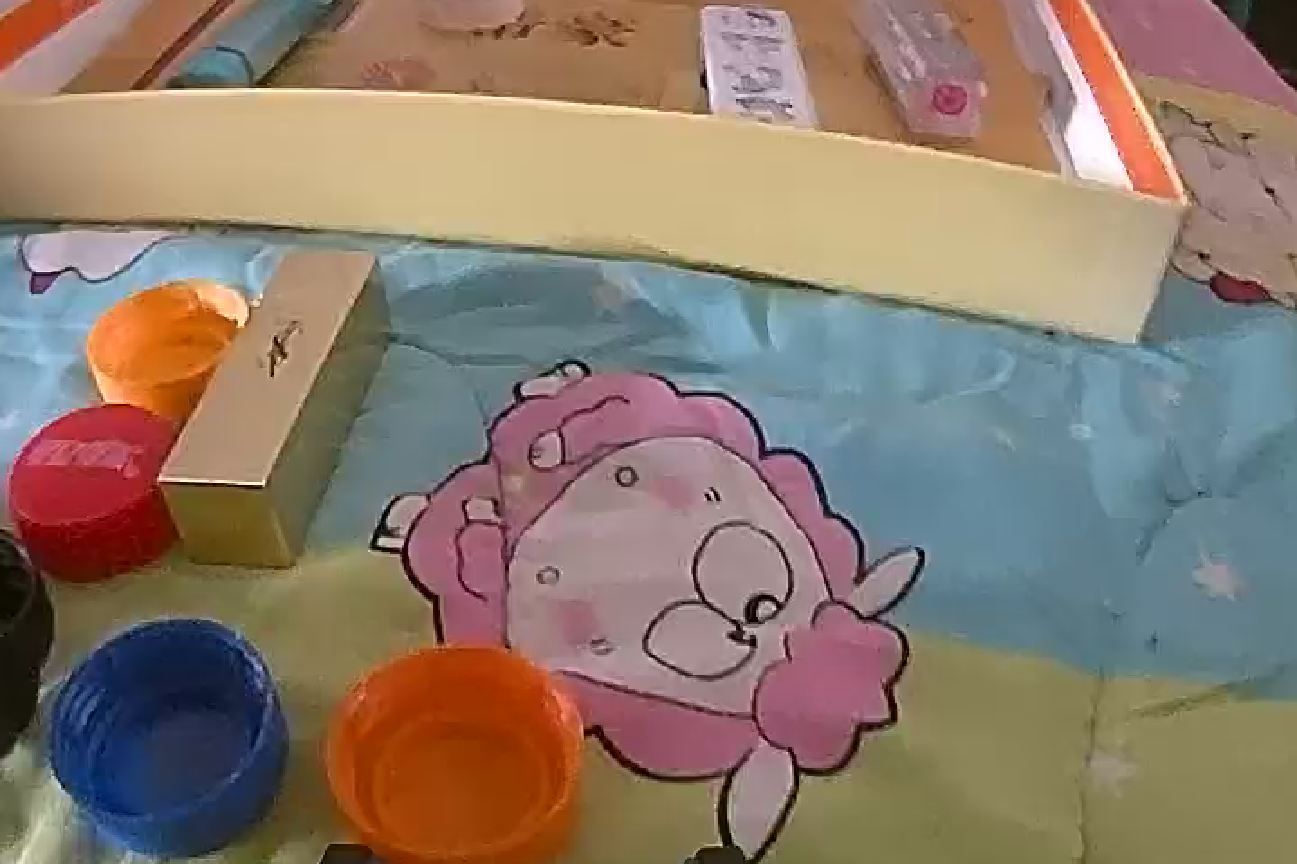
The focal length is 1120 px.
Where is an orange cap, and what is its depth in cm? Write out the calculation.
Pixel: (457, 767)
Opposite edges: (325, 772), (583, 772)
Apparent size = 583 − 325 = 258 px
Actual size ≈ 3.0 cm
Depth = focal length × actual size ÷ apparent size = 1120 × 3.0 ÷ 258 = 13.0 cm
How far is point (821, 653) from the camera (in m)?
0.151
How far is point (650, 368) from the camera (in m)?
0.192
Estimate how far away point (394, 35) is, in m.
0.290
